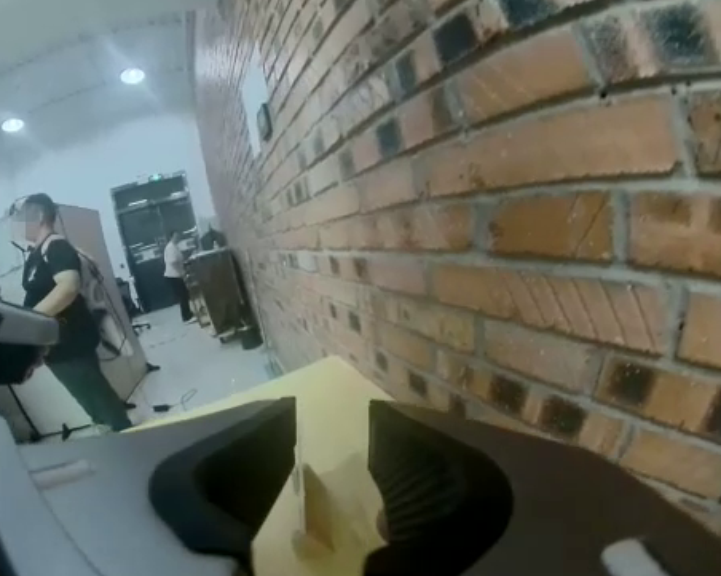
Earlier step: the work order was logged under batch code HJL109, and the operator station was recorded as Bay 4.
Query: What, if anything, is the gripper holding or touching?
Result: Nothing is clearly held between the jaws.
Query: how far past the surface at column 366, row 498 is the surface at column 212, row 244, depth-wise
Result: Approximately 112.0 inches.
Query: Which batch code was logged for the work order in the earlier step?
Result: The batch code logged for the work order was HJL109.
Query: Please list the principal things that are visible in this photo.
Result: The photo shows a brick wall, two people, a dark door, a pale yellow surface, ceiling lights and the dark jaws of a gripper.
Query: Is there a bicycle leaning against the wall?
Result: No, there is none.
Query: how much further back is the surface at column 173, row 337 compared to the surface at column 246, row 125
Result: 79.4 inches behind.
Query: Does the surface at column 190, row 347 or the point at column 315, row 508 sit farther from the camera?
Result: The surface at column 190, row 347 is farther.
